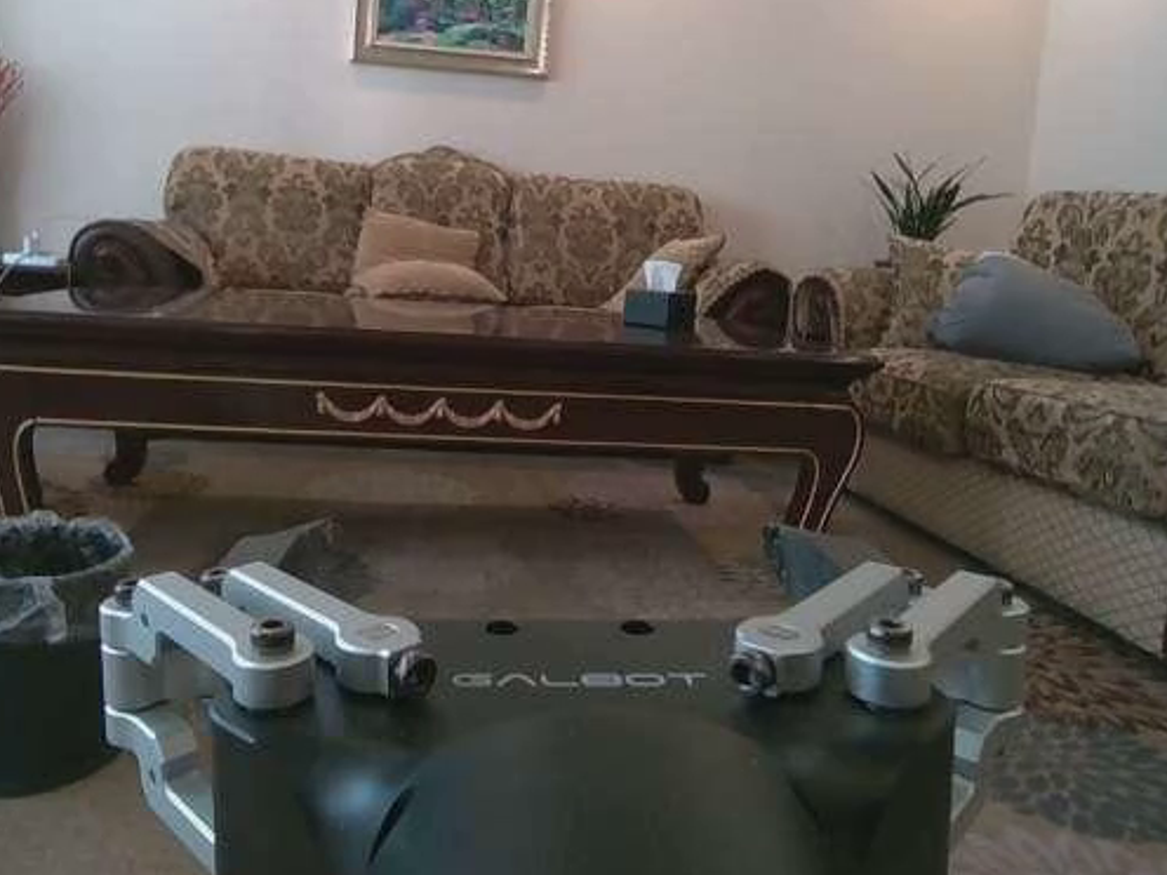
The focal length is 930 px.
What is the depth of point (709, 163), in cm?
393.2
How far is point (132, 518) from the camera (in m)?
2.10
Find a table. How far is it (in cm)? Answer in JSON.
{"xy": [422, 386], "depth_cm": 171.9}
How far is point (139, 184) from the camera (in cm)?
368.3
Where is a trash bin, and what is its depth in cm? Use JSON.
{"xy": [22, 643], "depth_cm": 104.8}
